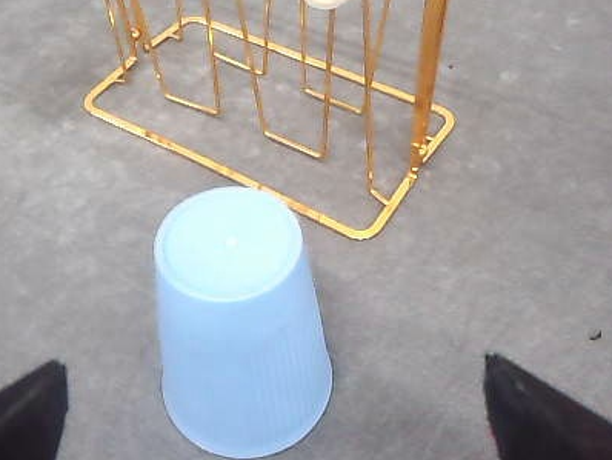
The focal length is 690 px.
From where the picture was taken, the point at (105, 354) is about 35.2 centimetres away.
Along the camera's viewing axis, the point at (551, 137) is 45.1 centimetres out.
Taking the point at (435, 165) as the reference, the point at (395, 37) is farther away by 8.6 centimetres.
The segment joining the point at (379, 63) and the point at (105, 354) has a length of 28.4 centimetres.
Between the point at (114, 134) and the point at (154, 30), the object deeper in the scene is the point at (154, 30).
